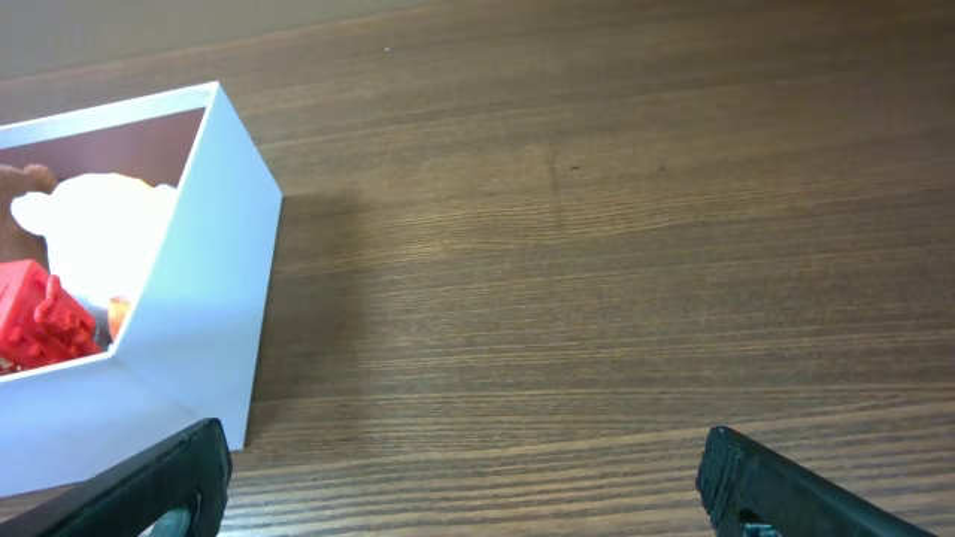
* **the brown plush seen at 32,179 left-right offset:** Left 26.0 centimeters.
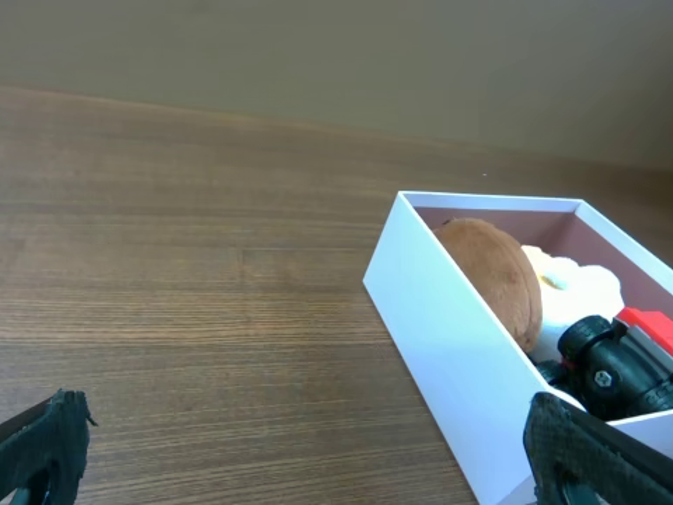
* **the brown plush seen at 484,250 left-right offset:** Right 11.7 centimeters.
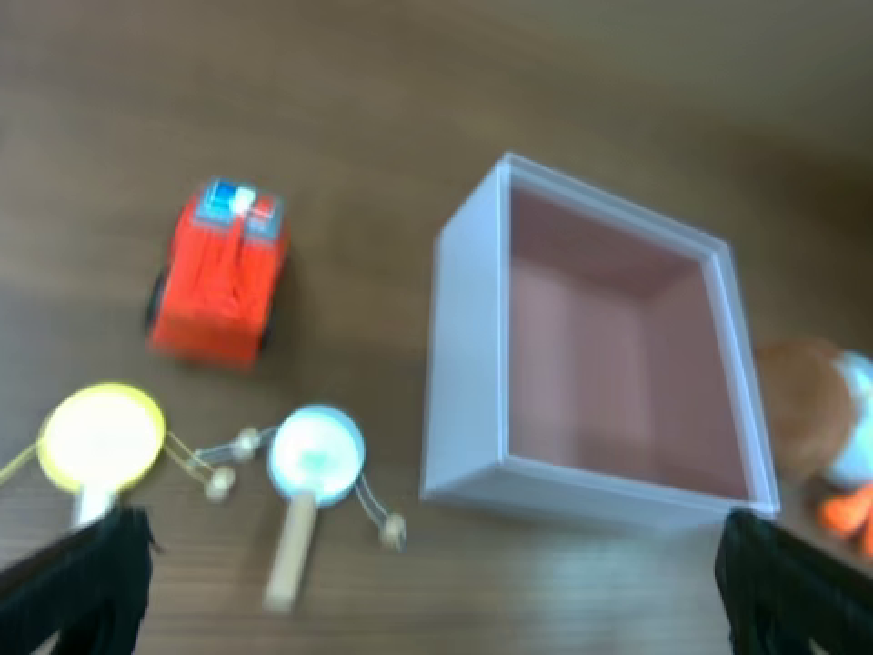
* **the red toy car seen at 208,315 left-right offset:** Left 10.3 centimeters.
